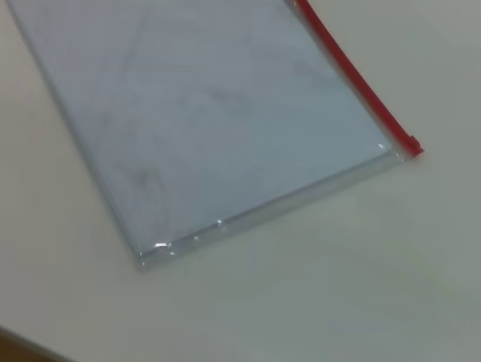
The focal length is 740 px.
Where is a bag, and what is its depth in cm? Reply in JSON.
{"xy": [206, 100], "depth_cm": 60.3}
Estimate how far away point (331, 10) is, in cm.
67.0
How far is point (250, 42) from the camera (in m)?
0.640
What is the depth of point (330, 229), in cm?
54.9
